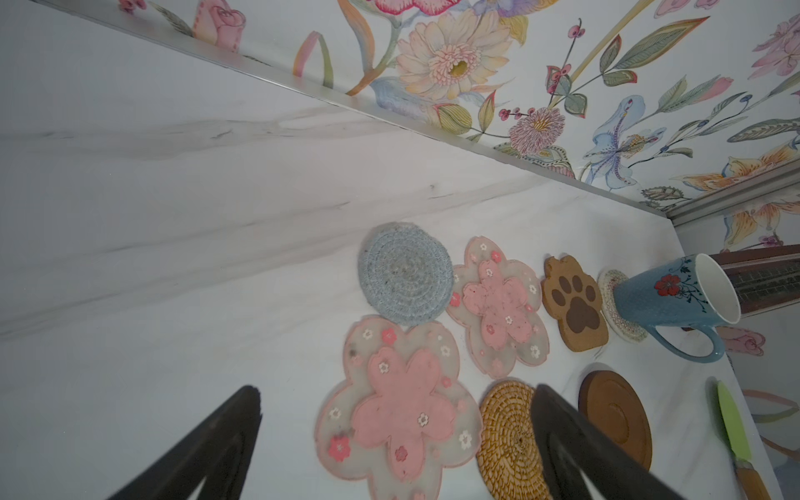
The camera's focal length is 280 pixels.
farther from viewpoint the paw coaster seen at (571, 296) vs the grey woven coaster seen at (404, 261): the paw coaster
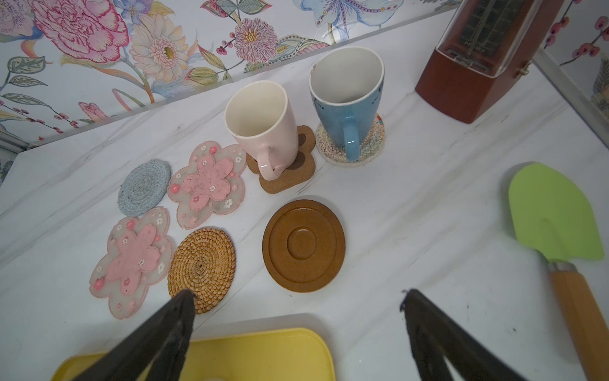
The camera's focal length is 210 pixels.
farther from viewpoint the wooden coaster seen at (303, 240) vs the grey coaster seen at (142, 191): the grey coaster
